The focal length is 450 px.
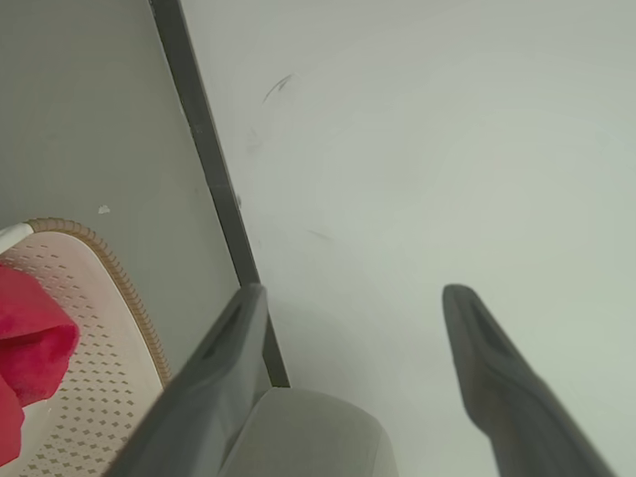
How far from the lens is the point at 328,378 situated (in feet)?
3.31

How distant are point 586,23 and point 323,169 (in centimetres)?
41.9

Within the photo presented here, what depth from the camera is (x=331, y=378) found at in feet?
3.30

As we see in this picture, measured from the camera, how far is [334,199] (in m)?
0.76

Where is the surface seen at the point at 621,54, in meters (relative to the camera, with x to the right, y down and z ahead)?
(0.375, -0.229, 0.510)

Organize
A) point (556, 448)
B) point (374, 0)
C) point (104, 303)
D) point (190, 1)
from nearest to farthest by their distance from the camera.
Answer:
point (556, 448) < point (104, 303) < point (374, 0) < point (190, 1)

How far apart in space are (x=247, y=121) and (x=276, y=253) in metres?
0.25

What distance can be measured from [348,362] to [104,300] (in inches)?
24.58

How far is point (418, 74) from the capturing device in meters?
0.61

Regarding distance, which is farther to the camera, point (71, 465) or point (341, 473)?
point (341, 473)

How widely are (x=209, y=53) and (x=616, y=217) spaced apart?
0.66 metres

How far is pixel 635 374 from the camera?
0.73 m

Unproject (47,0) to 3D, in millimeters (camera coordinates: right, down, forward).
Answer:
(-303, -267, 513)

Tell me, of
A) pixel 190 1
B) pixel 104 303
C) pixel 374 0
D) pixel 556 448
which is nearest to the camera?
pixel 556 448

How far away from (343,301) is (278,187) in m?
0.26

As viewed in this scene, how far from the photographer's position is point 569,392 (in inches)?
30.79

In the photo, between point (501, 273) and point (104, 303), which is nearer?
point (104, 303)

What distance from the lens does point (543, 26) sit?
1.738ft

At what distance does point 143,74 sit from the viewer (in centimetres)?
66.0

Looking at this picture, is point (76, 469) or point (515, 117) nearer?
point (76, 469)

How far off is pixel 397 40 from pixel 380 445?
59.4 centimetres

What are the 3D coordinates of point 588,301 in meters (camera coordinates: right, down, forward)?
(0.443, 0.104, 0.695)

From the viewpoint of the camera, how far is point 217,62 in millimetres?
696
